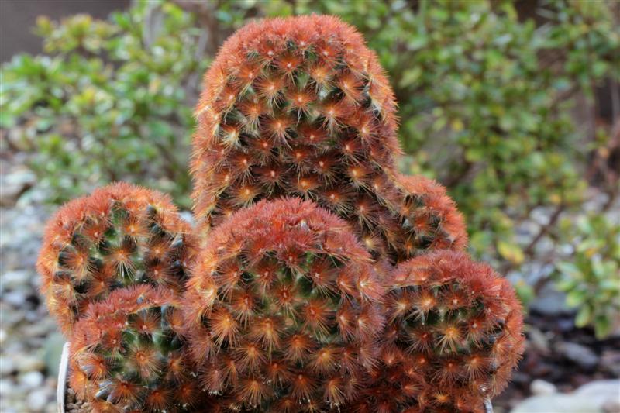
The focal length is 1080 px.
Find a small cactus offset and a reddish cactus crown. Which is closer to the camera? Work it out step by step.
Small cactus offset: at (284, 310), depth ~ 27.2 cm
Reddish cactus crown: at (310, 136), depth ~ 30.9 cm
Compare the depths: 27.2 < 30.9
Answer: small cactus offset
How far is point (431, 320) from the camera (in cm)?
29.7
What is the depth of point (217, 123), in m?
0.31
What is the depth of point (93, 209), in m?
0.32
